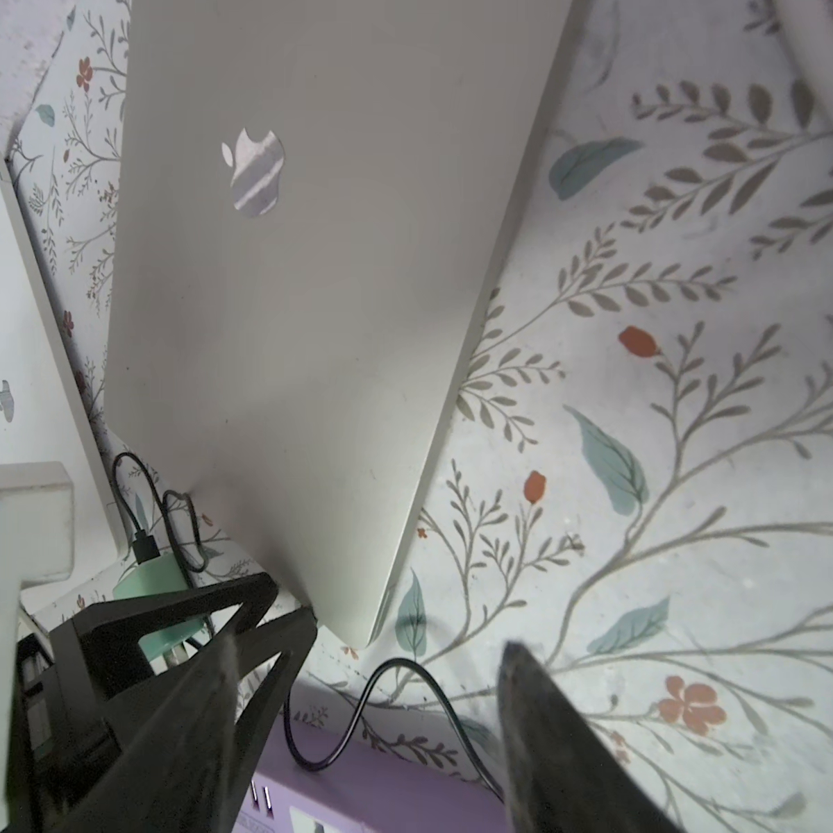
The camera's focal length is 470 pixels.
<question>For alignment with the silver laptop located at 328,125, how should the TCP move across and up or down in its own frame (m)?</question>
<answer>left by 0.015 m; up by 0.098 m</answer>
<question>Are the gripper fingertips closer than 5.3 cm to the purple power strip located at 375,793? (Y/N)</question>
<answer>N</answer>
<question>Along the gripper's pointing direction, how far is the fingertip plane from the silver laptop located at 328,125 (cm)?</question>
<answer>12.8 cm</answer>
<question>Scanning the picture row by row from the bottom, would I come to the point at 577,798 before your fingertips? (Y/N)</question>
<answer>Y</answer>
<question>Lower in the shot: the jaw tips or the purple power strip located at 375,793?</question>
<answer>the purple power strip located at 375,793</answer>
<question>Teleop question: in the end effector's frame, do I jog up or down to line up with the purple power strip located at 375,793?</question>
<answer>down</answer>
